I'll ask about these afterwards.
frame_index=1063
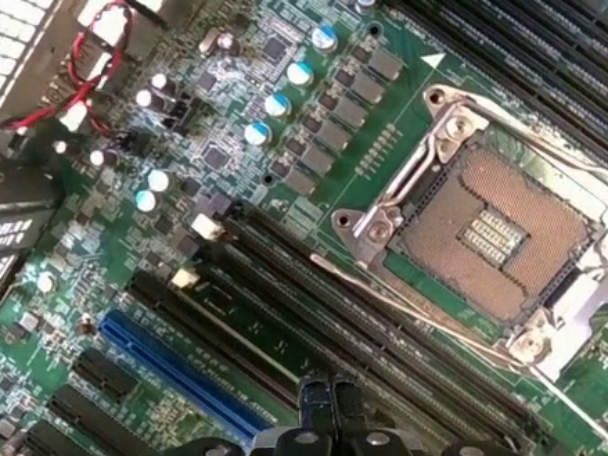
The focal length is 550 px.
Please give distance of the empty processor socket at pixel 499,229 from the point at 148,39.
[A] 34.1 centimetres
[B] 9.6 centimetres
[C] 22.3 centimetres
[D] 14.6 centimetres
[D]
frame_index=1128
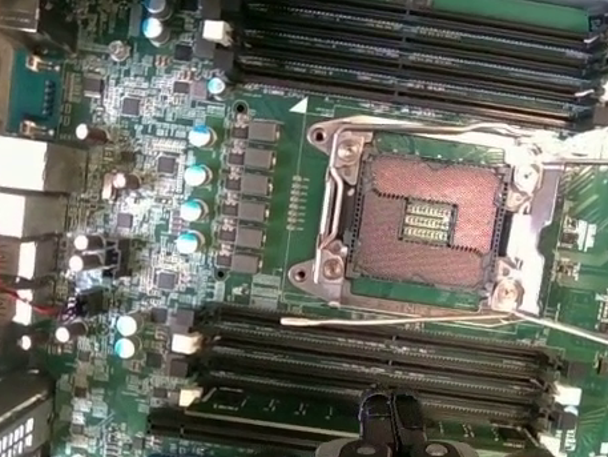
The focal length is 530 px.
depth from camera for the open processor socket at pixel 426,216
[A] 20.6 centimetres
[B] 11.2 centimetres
[A]
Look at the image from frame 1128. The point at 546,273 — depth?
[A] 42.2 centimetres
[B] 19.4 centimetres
[B]
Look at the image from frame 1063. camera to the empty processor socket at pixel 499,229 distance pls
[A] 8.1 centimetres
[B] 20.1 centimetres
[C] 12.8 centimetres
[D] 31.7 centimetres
[B]
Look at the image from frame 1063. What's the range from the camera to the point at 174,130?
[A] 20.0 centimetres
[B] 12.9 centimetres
[A]
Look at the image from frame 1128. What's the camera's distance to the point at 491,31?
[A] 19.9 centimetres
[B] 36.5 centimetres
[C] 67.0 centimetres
[A]
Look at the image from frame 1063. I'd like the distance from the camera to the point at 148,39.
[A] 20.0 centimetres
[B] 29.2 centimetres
[A]
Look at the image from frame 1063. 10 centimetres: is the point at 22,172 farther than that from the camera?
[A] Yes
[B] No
[A]
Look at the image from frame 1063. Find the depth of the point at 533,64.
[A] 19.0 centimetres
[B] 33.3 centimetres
[A]
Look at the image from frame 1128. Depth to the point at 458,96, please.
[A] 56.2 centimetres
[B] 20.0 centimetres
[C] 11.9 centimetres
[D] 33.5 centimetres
[B]
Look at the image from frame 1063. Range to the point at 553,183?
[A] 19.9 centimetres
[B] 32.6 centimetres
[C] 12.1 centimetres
[A]
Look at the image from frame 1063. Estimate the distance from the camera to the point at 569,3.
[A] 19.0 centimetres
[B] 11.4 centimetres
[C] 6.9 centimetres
[A]
